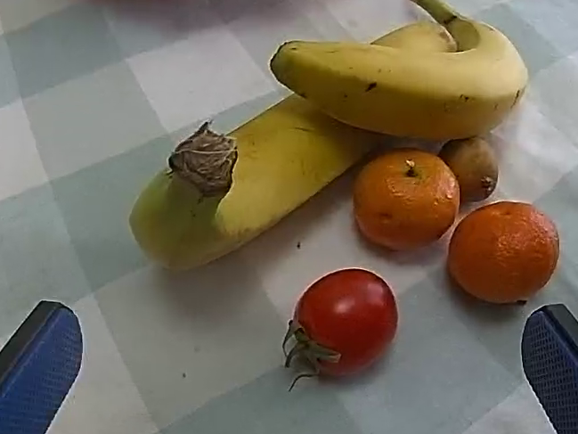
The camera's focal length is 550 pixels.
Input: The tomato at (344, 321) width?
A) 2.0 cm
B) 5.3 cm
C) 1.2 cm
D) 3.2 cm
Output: D)
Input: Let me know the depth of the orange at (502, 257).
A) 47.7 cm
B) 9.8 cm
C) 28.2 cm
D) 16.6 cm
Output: D)
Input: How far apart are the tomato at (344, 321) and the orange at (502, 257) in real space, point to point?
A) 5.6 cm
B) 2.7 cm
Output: A)
